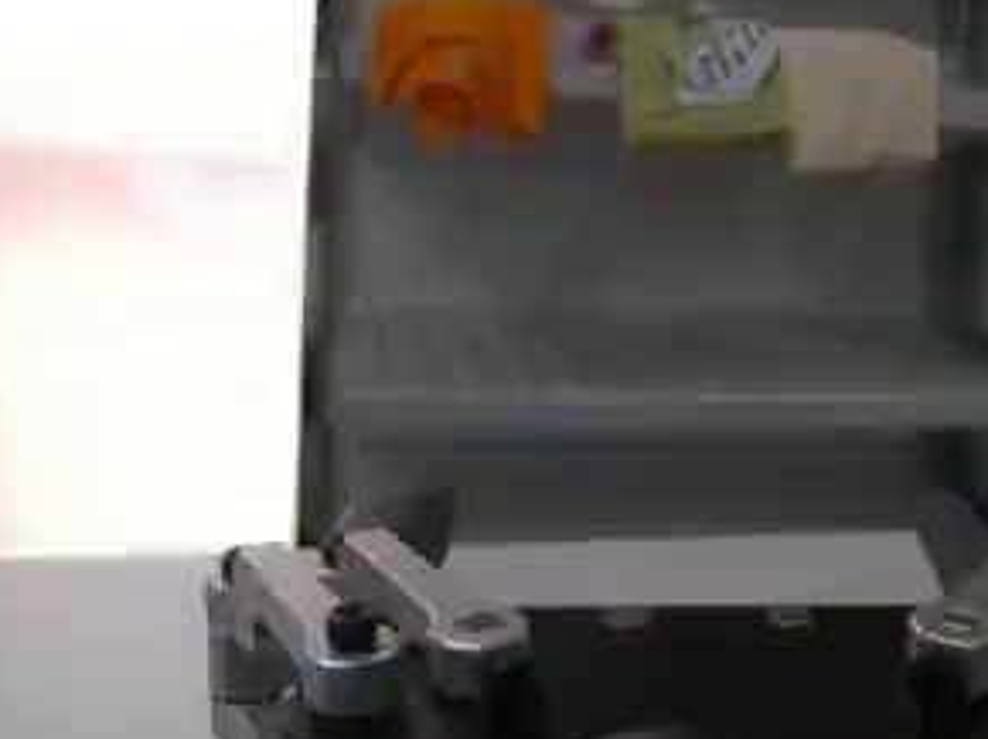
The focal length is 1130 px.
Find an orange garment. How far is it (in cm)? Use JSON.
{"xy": [461, 39], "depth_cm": 113.3}
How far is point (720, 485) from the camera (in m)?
1.650
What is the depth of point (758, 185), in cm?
164.5
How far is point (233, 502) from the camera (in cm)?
175.3
